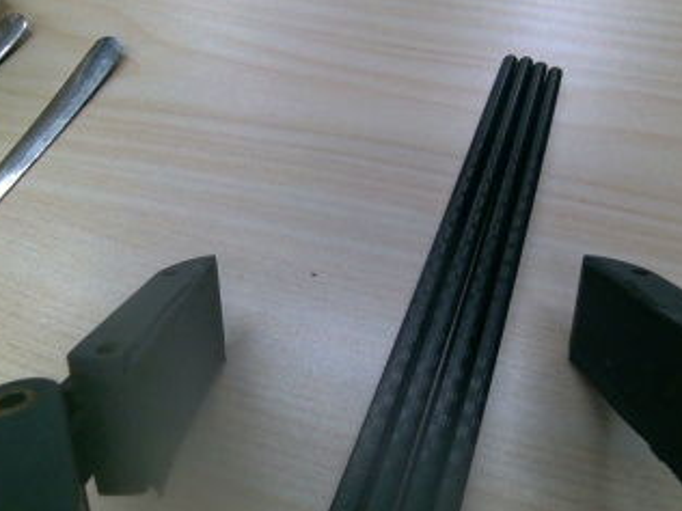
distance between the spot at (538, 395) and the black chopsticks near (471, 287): 27 millimeters
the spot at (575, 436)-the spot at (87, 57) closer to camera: the spot at (575, 436)
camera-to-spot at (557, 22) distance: 156 millimeters
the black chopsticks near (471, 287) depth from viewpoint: 107 millimeters
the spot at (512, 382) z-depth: 99 millimeters
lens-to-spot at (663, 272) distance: 110 millimeters
